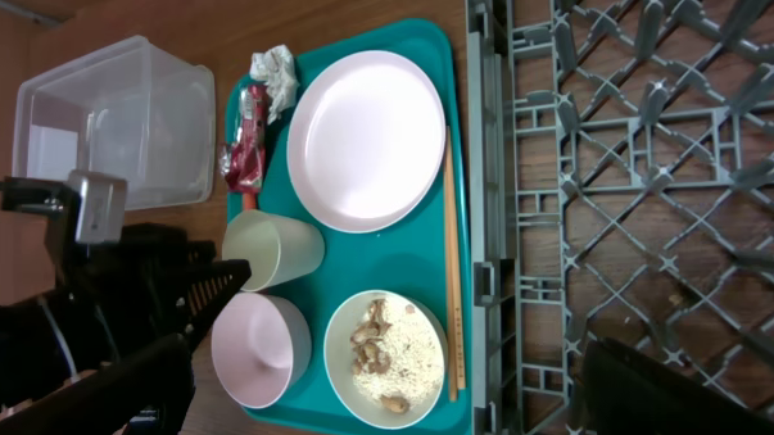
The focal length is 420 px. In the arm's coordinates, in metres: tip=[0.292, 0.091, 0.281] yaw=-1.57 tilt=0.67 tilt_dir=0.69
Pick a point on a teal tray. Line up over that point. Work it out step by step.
Teal tray: at (393, 258)
Spot straight below the gripper: (542, 269)
Gap right in the image ≈ -0.144 m
Gap up in the image ≈ 0.004 m
Image right, in the arm's axes = (cos(yaw), sin(yaw)) = (cos(-1.57), sin(-1.57)) = (0.001, -1.000)
Image up, in the arm's axes = (-sin(yaw), cos(yaw)) = (1.000, 0.001)
Move = gap right × image right + gap up × image up = -0.144 × (0.001, -1.000) + 0.004 × (1.000, 0.001) = (0.004, 0.144) m
New position = tip + move = (0.292, 0.091) + (0.004, 0.144) = (0.296, 0.235) m
Length of the move = √(0.004² + 0.144²) = 0.144 m
Lined up before the move (within 0.02 m)? 0.144 ≥ 0.02, so no
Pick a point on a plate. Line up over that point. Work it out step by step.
Plate: at (367, 128)
Spot straight below the gripper: (542, 269)
Gap right in the image ≈ -0.174 m
Gap up in the image ≈ 0.141 m
Image right, in the arm's axes = (cos(yaw), sin(yaw)) = (cos(-1.57), sin(-1.57)) = (0.001, -1.000)
Image up, in the arm's axes = (-sin(yaw), cos(yaw)) = (1.000, 0.001)
Move = gap right × image right + gap up × image up = -0.174 × (0.001, -1.000) + 0.141 × (1.000, 0.001) = (0.141, 0.174) m
New position = tip + move = (0.292, 0.091) + (0.141, 0.174) = (0.433, 0.265) m
Length of the move = √(0.141² + 0.174²) = 0.224 m
Lined up before the move (within 0.02 m)? 0.224 ≥ 0.02, so no
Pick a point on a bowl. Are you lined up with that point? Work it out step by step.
Bowl: at (261, 336)
Spot straight below the gripper: (542, 269)
Gap right in the image ≈ -0.320 m
Gap up in the image ≈ -0.094 m
Image right, in the arm's axes = (cos(yaw), sin(yaw)) = (cos(-1.57), sin(-1.57)) = (0.001, -1.000)
Image up, in the arm's axes = (-sin(yaw), cos(yaw)) = (1.000, 0.001)
Move = gap right × image right + gap up × image up = -0.320 × (0.001, -1.000) + (-0.094) × (1.000, 0.001) = (-0.094, 0.320) m
New position = tip + move = (0.292, 0.091) + (-0.094, 0.320) = (0.198, 0.411) m
Length of the move = √((-0.094)² + 0.320²) = 0.334 m
Lined up (within 0.02 m)? 0.334 ≥ 0.02, so no
